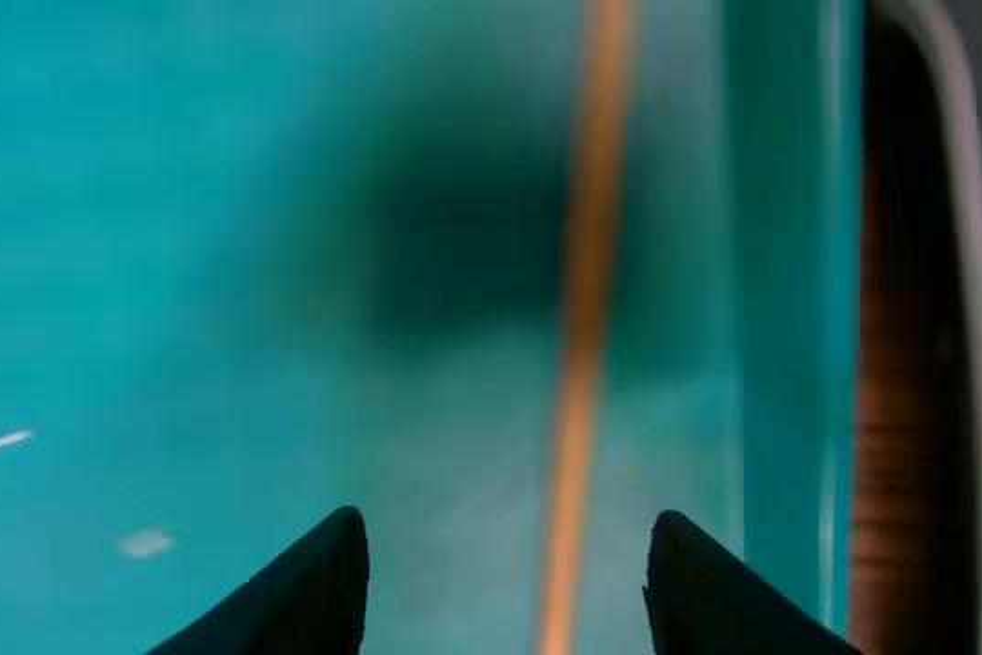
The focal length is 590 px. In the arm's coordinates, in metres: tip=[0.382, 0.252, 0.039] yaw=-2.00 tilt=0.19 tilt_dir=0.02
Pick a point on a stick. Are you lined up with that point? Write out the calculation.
Stick: at (581, 328)
Spot straight below the gripper: (520, 438)
Offset right in the picture ≈ 0.013 m
Offset up in the picture ≈ 0.026 m
Picture right, in the arm's axes = (cos(yaw), sin(yaw)) = (cos(-2.00), sin(-2.00)) = (-0.416, -0.909)
Picture up, in the arm's axes = (-sin(yaw), cos(yaw)) = (0.909, -0.416)
Move = offset right * picture right + offset up * picture up = 0.013 * (-0.416, -0.909) + 0.026 * (0.909, -0.416) = (0.018, -0.023) m
Goal = tip + move = (0.382, 0.252) + (0.018, -0.023) = (0.400, 0.229) m
Distance to move = sqrt(0.018^2 + (-0.023)^2) = 0.029 m
Lined up (within 0.02 m)? 0.029 >= 0.02, so no
